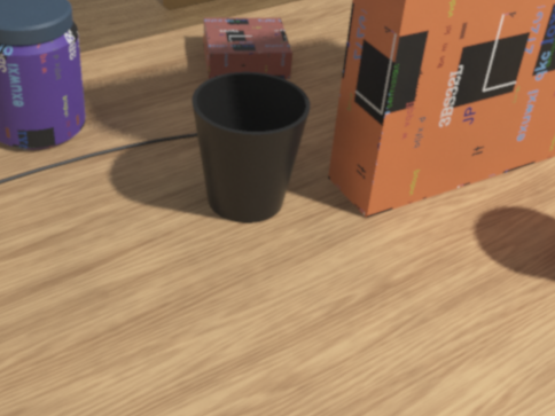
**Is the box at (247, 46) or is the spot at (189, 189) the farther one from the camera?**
the box at (247, 46)

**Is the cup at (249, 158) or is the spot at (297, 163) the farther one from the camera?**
the spot at (297, 163)

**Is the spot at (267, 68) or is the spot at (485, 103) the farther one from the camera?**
the spot at (267, 68)

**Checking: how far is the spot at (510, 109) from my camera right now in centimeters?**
58.7 centimeters

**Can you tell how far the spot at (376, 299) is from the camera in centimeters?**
51.4 centimeters

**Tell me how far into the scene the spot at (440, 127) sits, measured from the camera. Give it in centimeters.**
55.8 centimeters

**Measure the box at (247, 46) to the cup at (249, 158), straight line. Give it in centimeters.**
22.7 centimeters

